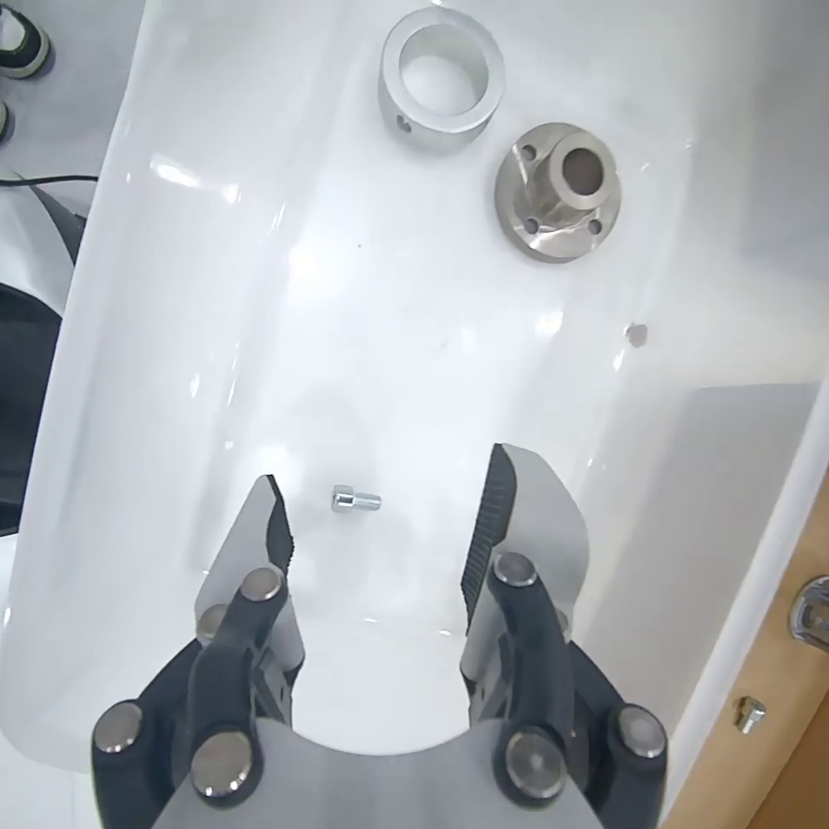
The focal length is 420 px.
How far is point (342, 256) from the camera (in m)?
0.184
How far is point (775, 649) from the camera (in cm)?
25.4
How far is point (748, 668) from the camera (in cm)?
25.4
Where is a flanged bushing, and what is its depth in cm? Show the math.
Location: (559, 195)
Edges: (557, 122), (557, 262)
Apparent size = 262 - 122 = 140 px
Physical size: about 6.0 cm
Depth = focal length * physical size / apparent size = 420 * 6.0 / 140 = 18.0 cm
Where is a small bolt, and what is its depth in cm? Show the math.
Location: (357, 497)
Edges: (332, 498), (381, 498)
Apparent size = 381 - 332 = 49 px
Physical size: about 2.3 cm
Depth = focal length * physical size / apparent size = 420 * 2.3 / 49 = 19.7 cm
